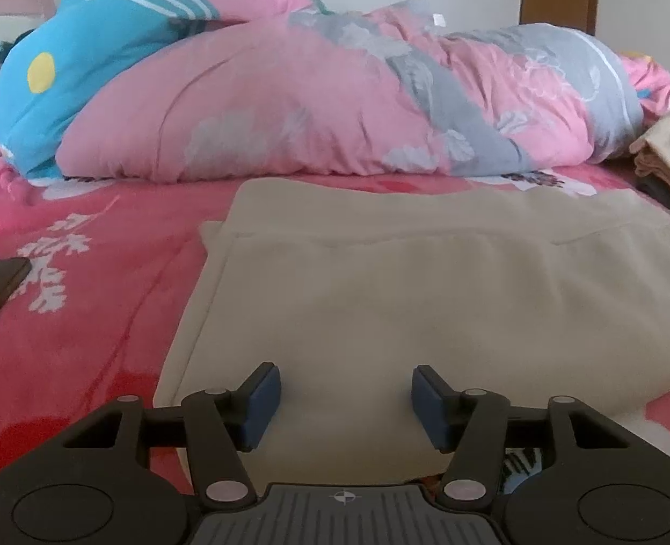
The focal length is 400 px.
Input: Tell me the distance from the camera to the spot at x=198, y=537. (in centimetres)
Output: Around 4.8 cm.
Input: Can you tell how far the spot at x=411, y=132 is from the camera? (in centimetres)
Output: Roughly 47.9 cm from the viewpoint.
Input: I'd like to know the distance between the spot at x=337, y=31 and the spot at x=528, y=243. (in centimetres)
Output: 47.3 cm
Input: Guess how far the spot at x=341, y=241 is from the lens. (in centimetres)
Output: Estimated at 24.1 cm.
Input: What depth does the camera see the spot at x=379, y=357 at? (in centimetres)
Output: About 16.1 cm from the camera.
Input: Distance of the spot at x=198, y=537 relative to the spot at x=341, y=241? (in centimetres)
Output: Approximately 20.3 cm.
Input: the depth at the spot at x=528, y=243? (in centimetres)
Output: Approximately 24.5 cm.
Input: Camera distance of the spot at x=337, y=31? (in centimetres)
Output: The depth is 53.9 cm.
